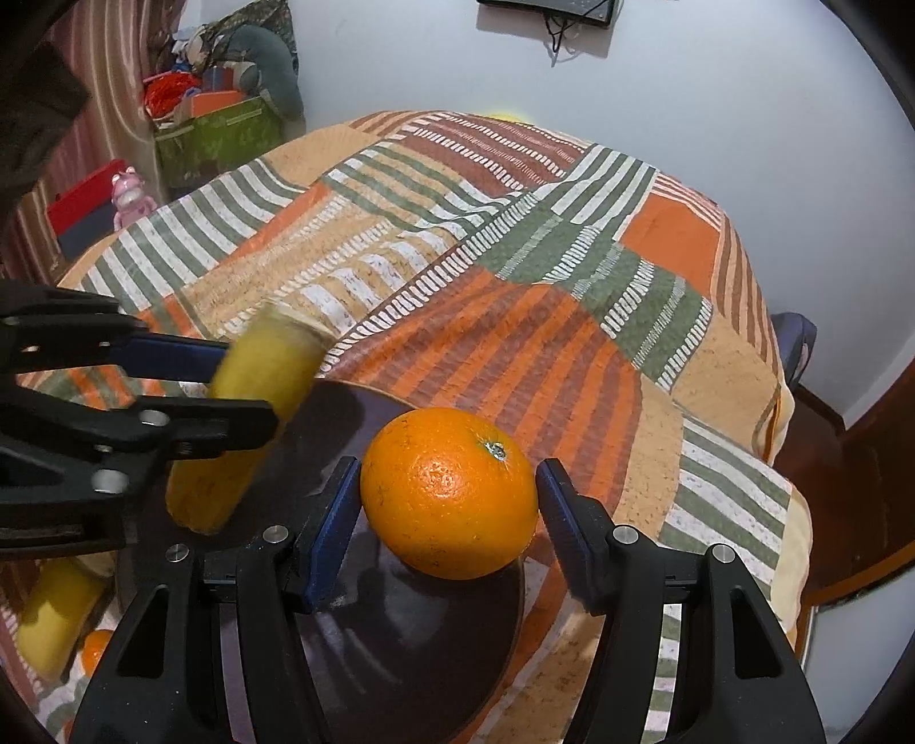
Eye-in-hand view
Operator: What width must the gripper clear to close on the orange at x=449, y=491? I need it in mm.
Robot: approximately 55 millimetres
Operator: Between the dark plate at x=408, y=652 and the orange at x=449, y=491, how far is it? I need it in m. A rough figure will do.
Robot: approximately 0.08 metres
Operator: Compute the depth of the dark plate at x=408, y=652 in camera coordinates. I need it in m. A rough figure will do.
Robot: approximately 0.11 metres
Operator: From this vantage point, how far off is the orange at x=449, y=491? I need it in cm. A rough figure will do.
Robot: approximately 9 centimetres
